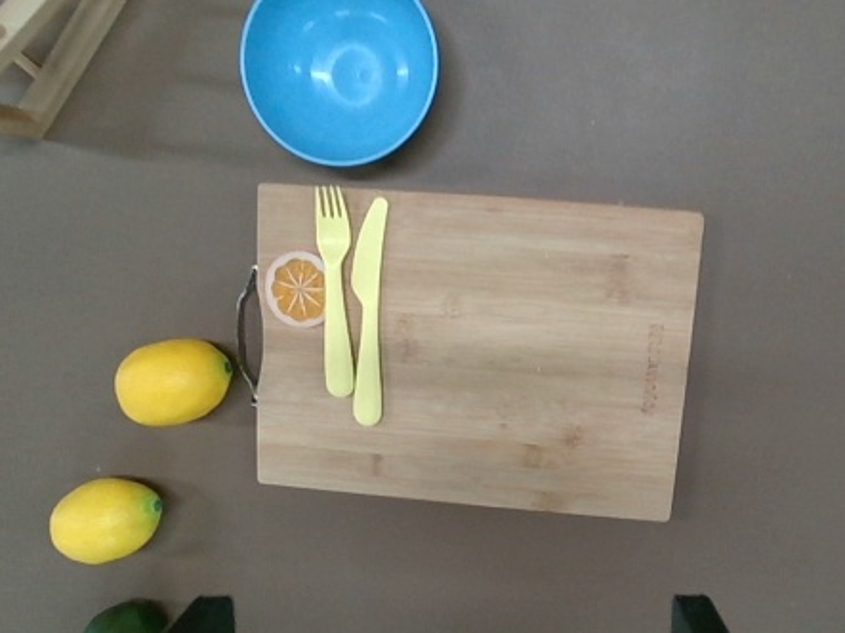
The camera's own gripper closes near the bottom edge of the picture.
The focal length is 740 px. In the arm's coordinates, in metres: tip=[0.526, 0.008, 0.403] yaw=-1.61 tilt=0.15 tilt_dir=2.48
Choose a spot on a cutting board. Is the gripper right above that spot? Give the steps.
Cutting board: at (536, 315)
Spot straight below the gripper: (534, 305)
Error right in the picture ≈ 0.001 m
Error up in the picture ≈ -0.008 m
Picture right, in the arm's axes = (cos(yaw), sin(yaw)) = (cos(-1.61), sin(-1.61)) = (-0.039, -0.999)
Picture up, in the arm's axes = (-sin(yaw), cos(yaw)) = (0.999, -0.039)
Move = error right * picture right + error up * picture up = 0.001 * (-0.039, -0.999) + (-0.008) * (0.999, -0.039) = (-0.008, -0.001) m
Goal = tip + move = (0.526, 0.008) + (-0.008, -0.001) = (0.518, 0.007) m
Length of the move = sqrt((-0.008)^2 + (-0.001)^2) = 0.008 m
Lined up (within 0.02 m)? 0.008 < 0.02, so yes
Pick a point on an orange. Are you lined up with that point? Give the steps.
Orange: at (294, 277)
Spot straight below the gripper: (534, 305)
Error right in the picture ≈ -0.179 m
Error up in the picture ≈ 0.022 m
Picture right, in the arm's axes = (cos(yaw), sin(yaw)) = (cos(-1.61), sin(-1.61)) = (-0.039, -0.999)
Picture up, in the arm's axes = (-sin(yaw), cos(yaw)) = (0.999, -0.039)
Move = error right * picture right + error up * picture up = -0.179 * (-0.039, -0.999) + 0.022 * (0.999, -0.039) = (0.029, 0.178) m
Goal = tip + move = (0.526, 0.008) + (0.029, 0.178) = (0.555, 0.186) m
Length of the move = sqrt(0.029^2 + 0.178^2) = 0.180 m
Lined up (within 0.02 m)? 0.180 >= 0.02, so no
